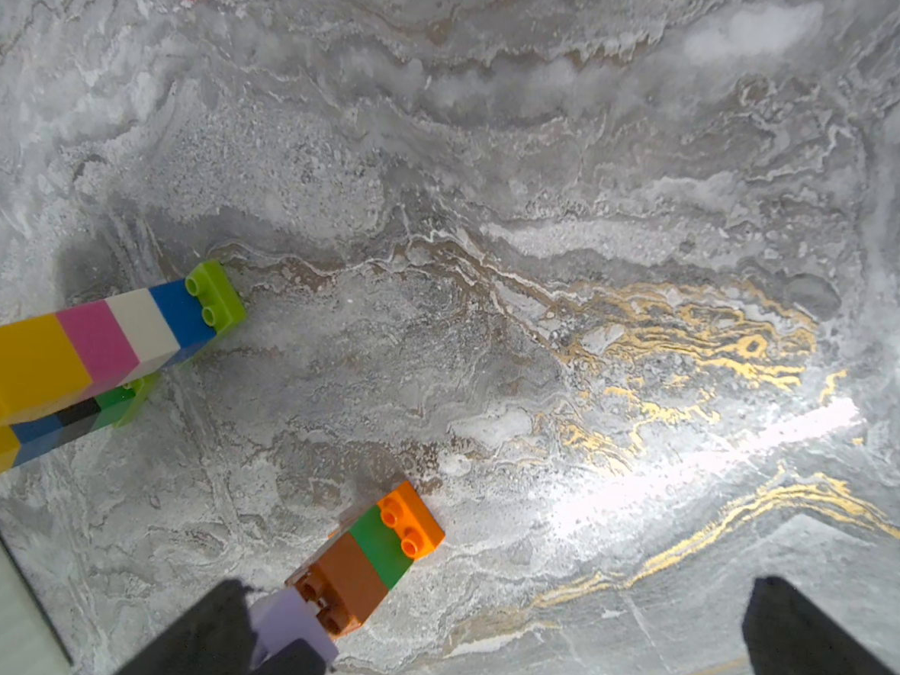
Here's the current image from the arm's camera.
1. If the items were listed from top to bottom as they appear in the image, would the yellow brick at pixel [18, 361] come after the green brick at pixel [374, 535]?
no
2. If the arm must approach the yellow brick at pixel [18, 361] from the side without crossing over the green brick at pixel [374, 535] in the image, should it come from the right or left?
left
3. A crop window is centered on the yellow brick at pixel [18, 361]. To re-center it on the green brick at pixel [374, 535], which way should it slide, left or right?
right
